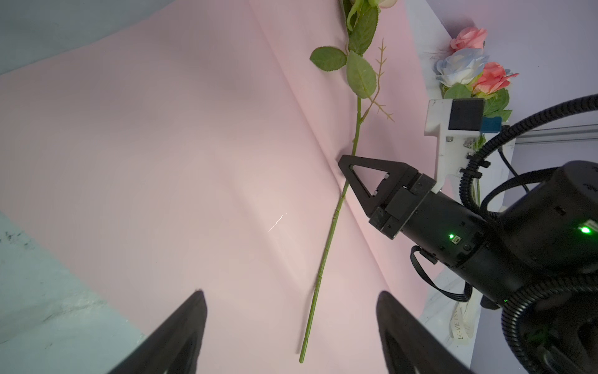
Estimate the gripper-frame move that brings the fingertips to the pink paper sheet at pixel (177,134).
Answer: left by 0.107 meters, then up by 0.039 meters, then forward by 0.135 meters
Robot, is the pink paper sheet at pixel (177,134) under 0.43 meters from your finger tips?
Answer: yes
